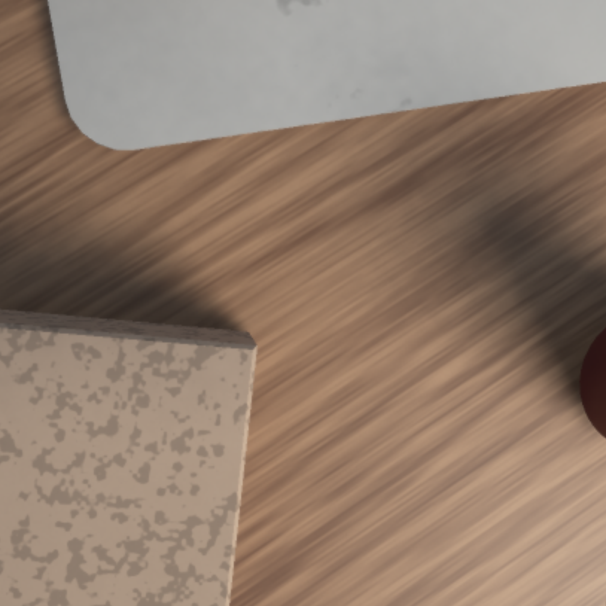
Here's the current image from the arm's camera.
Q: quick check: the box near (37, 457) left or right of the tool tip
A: left
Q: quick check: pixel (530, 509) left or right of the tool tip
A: right
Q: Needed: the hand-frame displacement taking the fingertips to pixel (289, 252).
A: right: 0 cm, up: 3 cm, forward: 8 cm
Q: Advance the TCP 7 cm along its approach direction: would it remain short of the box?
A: no
